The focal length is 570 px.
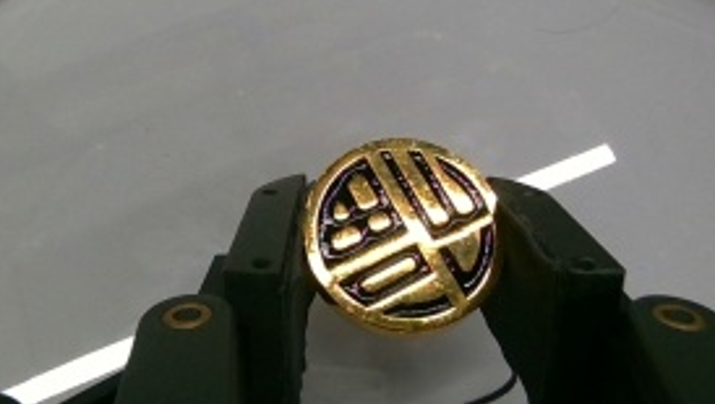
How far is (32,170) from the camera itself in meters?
0.13

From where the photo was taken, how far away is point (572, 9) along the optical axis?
16.1 cm

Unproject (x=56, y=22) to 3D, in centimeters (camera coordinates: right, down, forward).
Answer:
(-8.0, -4.8, 14.7)

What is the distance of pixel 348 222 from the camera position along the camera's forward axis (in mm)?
93

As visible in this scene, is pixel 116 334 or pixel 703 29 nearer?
pixel 116 334

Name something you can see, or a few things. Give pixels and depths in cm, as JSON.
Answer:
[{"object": "round gold medallion", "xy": [400, 233], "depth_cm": 9.2}]

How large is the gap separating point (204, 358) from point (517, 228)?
4.9cm

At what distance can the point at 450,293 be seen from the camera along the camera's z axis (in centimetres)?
8.8

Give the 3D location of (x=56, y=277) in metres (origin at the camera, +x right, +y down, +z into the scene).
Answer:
(-0.066, 0.017, 0.122)

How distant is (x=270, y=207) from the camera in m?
0.09

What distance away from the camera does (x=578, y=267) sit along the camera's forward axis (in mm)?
75

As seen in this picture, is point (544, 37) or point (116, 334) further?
point (544, 37)

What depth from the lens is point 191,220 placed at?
5.08 inches

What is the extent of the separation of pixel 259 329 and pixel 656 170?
0.11m

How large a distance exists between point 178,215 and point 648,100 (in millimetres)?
124

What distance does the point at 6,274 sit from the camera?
0.12 m

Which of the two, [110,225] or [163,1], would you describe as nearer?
[110,225]
